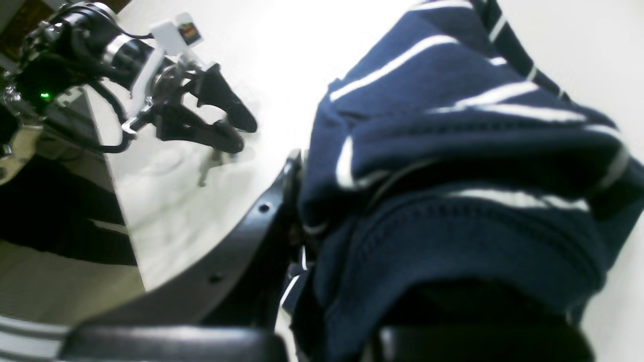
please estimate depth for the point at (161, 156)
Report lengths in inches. Looks like 17.4in.
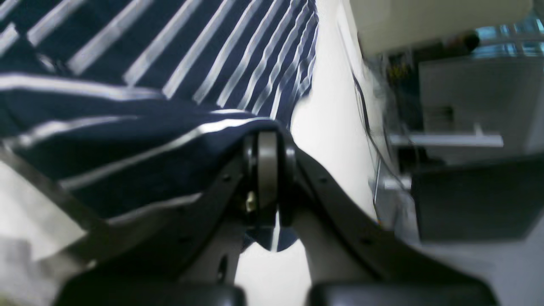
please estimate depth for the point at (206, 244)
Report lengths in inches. Looks like 2.2in.
